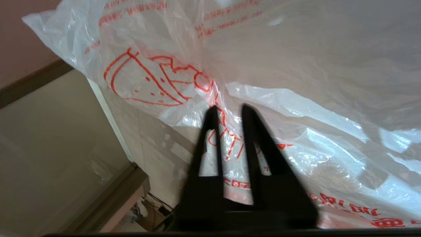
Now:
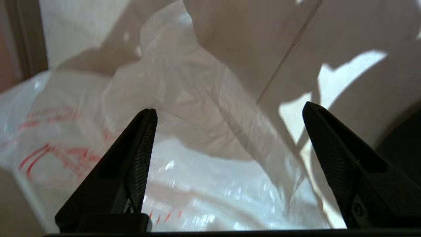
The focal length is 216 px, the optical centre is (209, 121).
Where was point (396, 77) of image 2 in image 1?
out of view
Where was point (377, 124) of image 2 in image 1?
out of view
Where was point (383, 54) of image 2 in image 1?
out of view
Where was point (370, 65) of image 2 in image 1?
out of view
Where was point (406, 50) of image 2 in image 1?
out of view
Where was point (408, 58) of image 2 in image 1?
out of view
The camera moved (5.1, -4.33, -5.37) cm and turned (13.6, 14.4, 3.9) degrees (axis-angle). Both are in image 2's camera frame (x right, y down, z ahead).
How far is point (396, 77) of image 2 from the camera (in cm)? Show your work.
Match in image 1: out of view, so can't triangulate
Depth ≈ 20.1 cm
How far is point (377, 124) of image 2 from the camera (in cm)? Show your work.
Match in image 1: out of view, so can't triangulate
Depth ≈ 23.0 cm
